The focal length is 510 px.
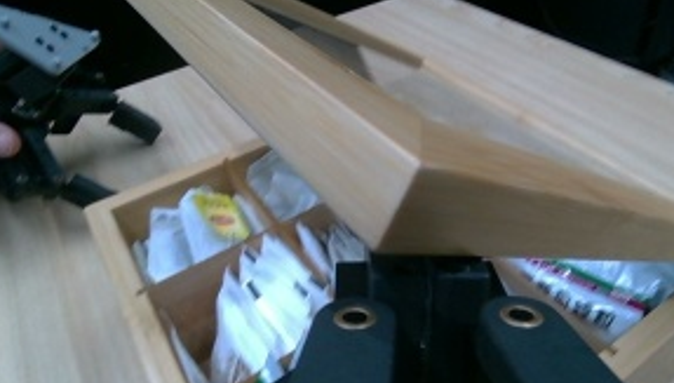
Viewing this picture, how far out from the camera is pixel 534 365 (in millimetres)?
60

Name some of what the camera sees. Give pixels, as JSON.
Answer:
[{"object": "lid", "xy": [386, 146]}]

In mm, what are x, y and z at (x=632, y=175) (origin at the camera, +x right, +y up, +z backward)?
(218, 12, -363)

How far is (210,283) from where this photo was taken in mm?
245

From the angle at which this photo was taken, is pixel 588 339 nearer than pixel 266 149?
Yes

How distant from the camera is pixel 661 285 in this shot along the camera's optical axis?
0.199 meters

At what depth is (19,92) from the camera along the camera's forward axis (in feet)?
1.160

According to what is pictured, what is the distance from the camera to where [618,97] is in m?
0.440

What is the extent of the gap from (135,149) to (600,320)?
389 mm

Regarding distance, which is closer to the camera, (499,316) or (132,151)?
(499,316)

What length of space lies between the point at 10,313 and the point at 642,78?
0.538 metres

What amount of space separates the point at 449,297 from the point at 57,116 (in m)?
0.401

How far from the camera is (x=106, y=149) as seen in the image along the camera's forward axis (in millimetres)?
458

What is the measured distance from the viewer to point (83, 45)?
362mm

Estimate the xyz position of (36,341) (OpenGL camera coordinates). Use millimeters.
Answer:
(-176, -89, -308)

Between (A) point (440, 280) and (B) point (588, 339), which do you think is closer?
(A) point (440, 280)

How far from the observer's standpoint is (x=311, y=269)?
228 mm

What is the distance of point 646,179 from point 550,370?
36.1 centimetres
